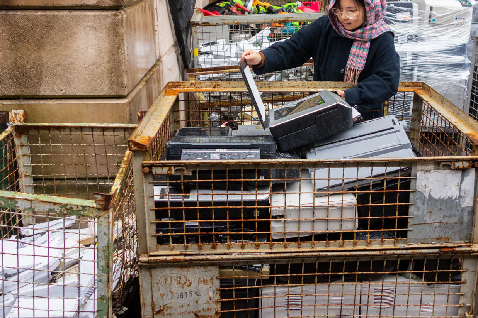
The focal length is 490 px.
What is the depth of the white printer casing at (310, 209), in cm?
182.2
